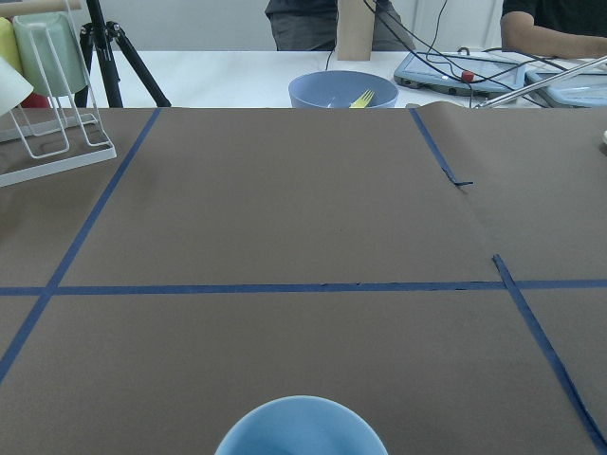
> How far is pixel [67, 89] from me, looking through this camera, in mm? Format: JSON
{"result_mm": 529}
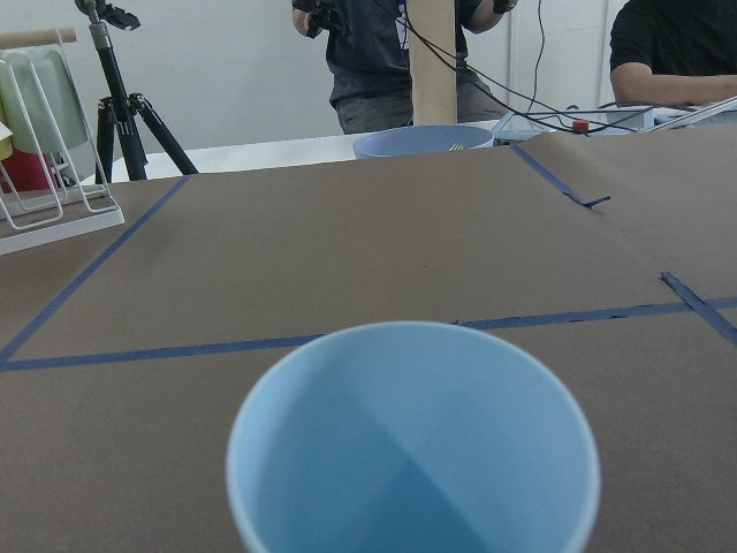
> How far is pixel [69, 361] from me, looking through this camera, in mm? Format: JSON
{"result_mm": 308}
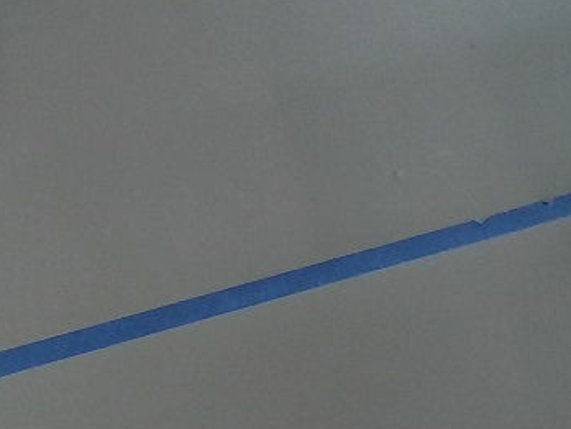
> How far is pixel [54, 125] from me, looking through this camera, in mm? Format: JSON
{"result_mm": 324}
